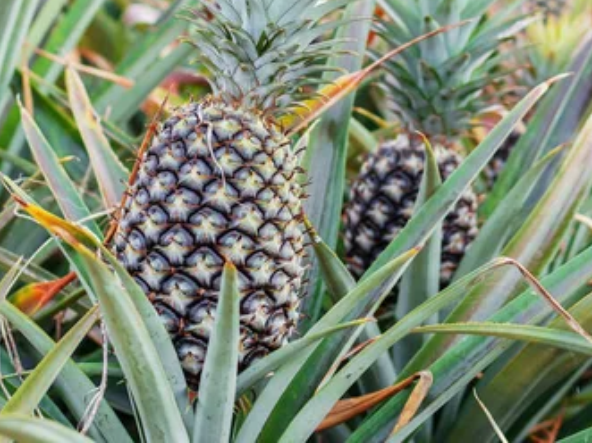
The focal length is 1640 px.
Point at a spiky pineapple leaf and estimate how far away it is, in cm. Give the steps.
Location: (424, 259)
Opposite edges: (403, 363), (430, 142)
Apparent size = sqrt((430 - 403)^2 + (363 - 142)^2) = 223 px
Real size: about 14.8 cm
Depth = focal length * real size / apparent size = 1640 * 14.8 / 223 = 108.8 cm
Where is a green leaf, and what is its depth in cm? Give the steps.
Location: (333, 149)
Opposite edges: (308, 313), (358, 2)
Apparent size = sqrt((358 - 308)^2 + (313 - 2)^2) = 315 px
Real size: about 21.8 cm
Depth = focal length * real size / apparent size = 1640 * 21.8 / 315 = 113.5 cm
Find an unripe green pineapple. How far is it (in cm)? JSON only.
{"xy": [244, 111], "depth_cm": 100.8}
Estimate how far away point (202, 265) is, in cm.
96.8
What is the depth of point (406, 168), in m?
1.14
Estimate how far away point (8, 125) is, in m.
1.28
